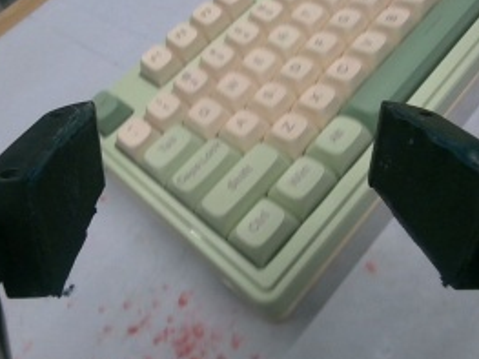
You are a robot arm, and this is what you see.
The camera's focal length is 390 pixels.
Query: Seen from the wrist camera, is moving the keyboard at (359, 20) toward the Ctrl key at (263, 230) a move to the right or to the left?
Options: left | right
Result: left
Query: is a 0.009 m opening between the fingers too small for the Ctrl key at (263, 230)?
Options: Yes | No
Result: Yes
Query: Answer up or down. In the frame, which way is the Ctrl key at (263, 230) from the keyboard at (359, 20)?
Options: up | down
Result: down
